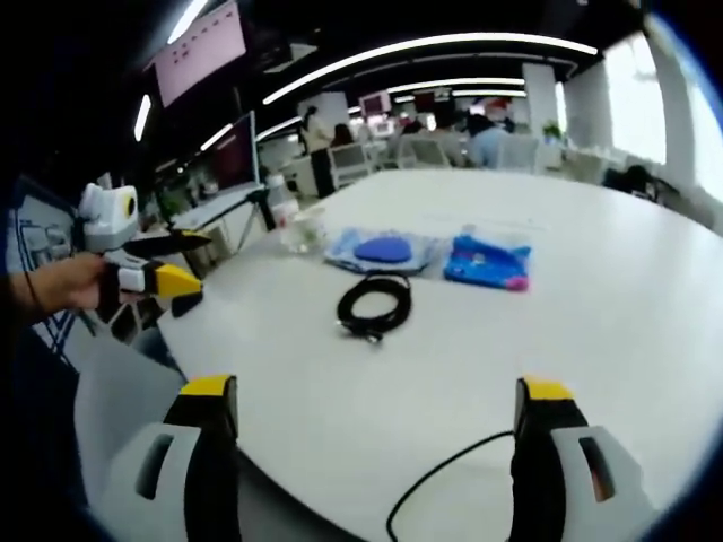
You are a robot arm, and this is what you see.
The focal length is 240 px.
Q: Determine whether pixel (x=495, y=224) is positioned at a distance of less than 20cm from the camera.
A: no
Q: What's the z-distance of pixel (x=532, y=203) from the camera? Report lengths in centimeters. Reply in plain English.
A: The z-distance from the camera to pixel (x=532, y=203) is 53.9cm.
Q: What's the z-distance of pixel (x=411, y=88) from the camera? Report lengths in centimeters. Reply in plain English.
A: The image puts pixel (x=411, y=88) at a depth of 446.8cm.
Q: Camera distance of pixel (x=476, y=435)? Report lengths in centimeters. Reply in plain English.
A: From the lens, pixel (x=476, y=435) is about 16.1cm away.
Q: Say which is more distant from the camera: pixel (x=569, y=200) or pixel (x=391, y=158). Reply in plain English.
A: Depth comparison of pixel (x=569, y=200) and pixel (x=391, y=158): the farther is pixel (x=391, y=158).
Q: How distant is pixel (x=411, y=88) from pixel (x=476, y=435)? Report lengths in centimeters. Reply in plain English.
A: The straight-line distance between pixel (x=476, y=435) and pixel (x=411, y=88) is 643.0cm.
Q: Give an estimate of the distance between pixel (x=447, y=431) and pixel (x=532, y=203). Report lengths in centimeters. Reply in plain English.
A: The distance separating pixel (x=447, y=431) and pixel (x=532, y=203) is roughly 62.7cm.
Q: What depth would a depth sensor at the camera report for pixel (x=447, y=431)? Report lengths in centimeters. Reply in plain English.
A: The distance between the lens and pixel (x=447, y=431) is 17.2cm.
